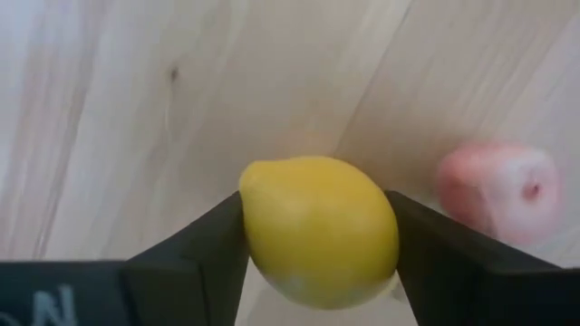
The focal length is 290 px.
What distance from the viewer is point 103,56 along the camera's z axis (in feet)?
0.324

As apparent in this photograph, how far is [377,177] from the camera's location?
0.102 m

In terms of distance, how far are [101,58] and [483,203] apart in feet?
0.420

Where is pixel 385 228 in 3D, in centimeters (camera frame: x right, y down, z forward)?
(2.8, 1.9, 8.3)

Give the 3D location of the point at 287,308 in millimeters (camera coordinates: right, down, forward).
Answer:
(0, 59, 117)

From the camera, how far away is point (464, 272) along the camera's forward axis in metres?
0.061

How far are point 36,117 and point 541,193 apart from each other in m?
0.165

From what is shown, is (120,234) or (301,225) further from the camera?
(120,234)

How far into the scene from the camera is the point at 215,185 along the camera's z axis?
0.107 metres

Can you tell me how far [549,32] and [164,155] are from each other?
0.430 ft

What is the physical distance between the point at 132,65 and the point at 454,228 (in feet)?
0.362

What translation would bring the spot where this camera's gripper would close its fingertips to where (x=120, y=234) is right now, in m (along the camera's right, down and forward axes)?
(-0.076, 0.010, 0.004)

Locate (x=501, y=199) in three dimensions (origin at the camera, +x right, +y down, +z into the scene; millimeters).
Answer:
(58, 10, 78)

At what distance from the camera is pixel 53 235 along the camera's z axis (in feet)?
0.375

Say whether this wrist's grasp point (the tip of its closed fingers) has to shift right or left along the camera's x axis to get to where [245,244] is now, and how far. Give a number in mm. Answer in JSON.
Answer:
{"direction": "left", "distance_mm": 24}

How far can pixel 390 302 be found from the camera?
0.371ft

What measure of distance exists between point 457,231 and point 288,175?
0.047m

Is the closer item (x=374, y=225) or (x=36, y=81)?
(x=374, y=225)

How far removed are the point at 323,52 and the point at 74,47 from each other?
84mm

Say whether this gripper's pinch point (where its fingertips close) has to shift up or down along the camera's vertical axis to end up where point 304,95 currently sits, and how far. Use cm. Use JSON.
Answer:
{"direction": "up", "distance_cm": 4.0}

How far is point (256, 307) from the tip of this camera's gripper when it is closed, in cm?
4.8

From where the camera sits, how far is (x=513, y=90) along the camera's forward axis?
0.092 m

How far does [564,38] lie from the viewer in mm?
88

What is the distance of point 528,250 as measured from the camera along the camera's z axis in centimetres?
10.4
